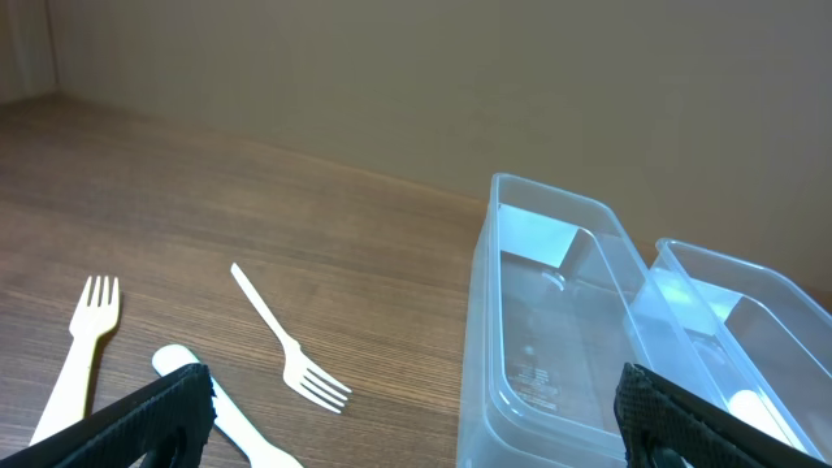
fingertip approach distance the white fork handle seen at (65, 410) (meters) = 0.093
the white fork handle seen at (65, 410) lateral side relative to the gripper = left
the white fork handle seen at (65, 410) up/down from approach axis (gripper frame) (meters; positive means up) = -0.116
